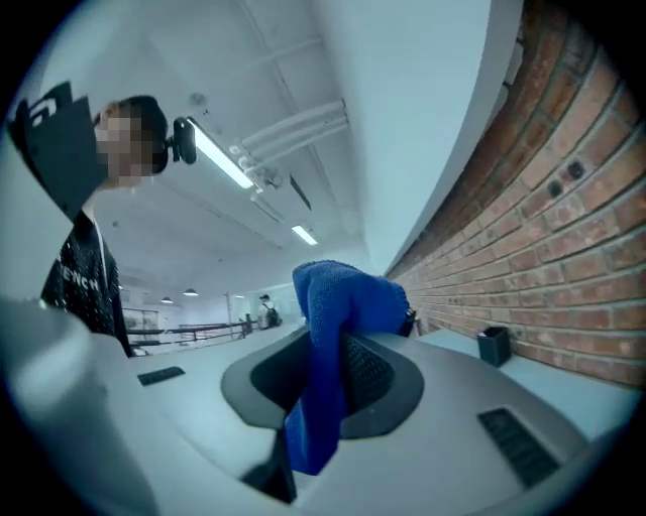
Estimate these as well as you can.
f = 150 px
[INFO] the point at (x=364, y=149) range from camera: 1.20m
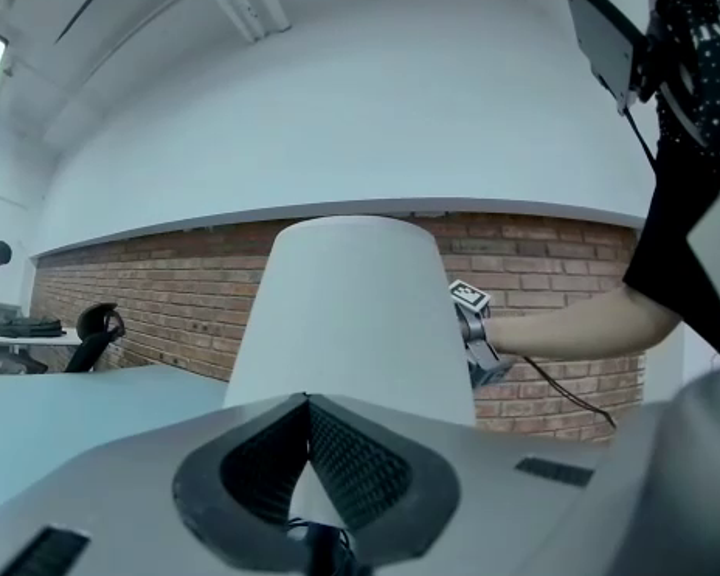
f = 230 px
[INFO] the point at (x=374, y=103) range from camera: 0.79m
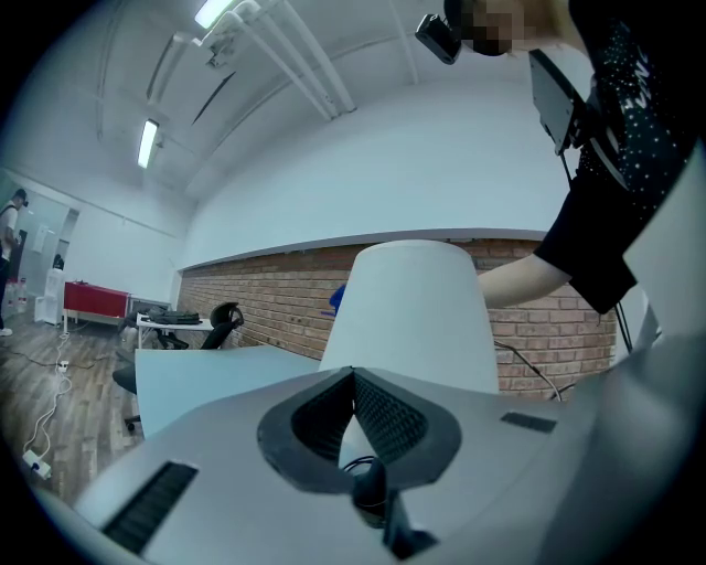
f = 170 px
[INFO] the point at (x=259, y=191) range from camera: 1.40m
